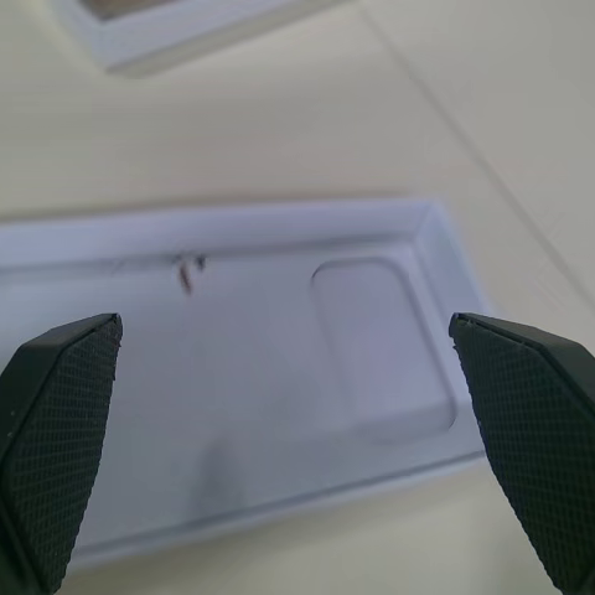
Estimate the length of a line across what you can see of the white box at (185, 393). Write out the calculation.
Real span ≈ 10.3 cm
Edge pixels: (169, 211), (199, 538)
Span in the image = √((199 - 169)² + (538 - 211)²) = 328 px
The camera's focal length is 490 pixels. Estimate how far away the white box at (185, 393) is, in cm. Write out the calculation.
Depth = focal length × real span / span in the image = 490 × 10.3 / 328 = 15.4 cm
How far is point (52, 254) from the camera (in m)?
0.16
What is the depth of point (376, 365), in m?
0.17
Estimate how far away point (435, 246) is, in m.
0.19
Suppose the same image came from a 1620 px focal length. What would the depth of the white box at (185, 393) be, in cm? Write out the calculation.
Depth = focal length × real span / span in the image = 1620 × 10.3 / 328 = 50.9 cm
